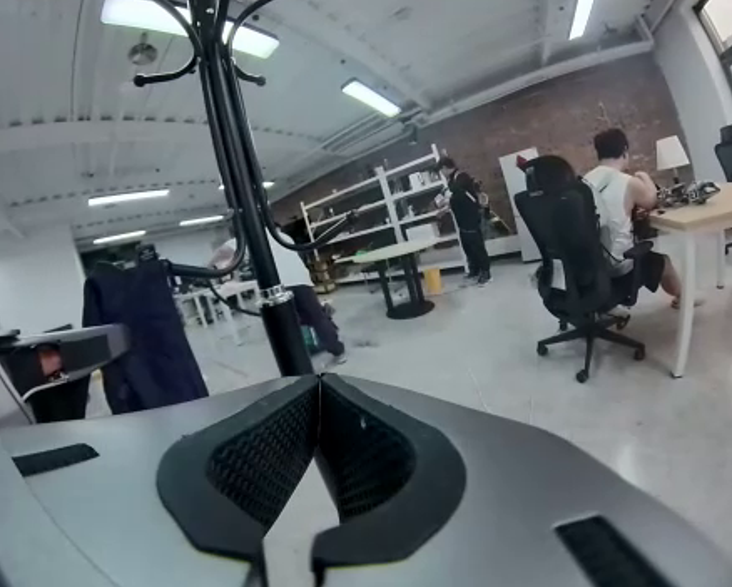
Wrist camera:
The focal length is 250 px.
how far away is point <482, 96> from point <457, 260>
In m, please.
2.53 m

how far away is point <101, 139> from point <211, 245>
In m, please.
3.46 m

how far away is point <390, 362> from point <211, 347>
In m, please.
2.67 m

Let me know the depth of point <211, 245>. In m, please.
4.70 m

